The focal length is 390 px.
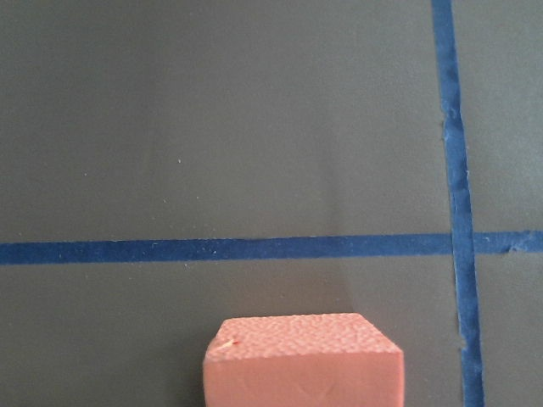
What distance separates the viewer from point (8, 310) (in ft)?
0.581

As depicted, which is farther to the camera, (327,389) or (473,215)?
(473,215)

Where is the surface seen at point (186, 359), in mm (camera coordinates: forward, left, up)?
(176, 38, -69)

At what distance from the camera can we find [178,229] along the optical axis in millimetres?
182

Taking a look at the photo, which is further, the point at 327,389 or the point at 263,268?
the point at 263,268

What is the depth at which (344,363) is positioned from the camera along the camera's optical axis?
4.69 inches

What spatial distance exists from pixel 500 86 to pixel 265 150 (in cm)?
11.8

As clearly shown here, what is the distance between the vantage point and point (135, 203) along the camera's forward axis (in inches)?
7.19

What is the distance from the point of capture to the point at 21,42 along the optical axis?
0.623 ft

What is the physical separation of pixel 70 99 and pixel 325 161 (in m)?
0.124

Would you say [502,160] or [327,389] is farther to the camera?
[502,160]

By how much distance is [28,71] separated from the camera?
18.9 cm

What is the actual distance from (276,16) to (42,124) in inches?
4.83

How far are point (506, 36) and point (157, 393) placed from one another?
23.5 centimetres

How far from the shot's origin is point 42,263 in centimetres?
17.9

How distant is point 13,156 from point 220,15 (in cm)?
11.9

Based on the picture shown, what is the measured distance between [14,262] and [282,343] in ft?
0.430

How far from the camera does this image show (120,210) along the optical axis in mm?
182

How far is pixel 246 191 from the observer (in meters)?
0.184

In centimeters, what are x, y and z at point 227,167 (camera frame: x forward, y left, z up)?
(18.5, 2.1, 1.8)

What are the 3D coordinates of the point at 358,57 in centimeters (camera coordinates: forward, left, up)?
(19.1, -4.2, 7.2)
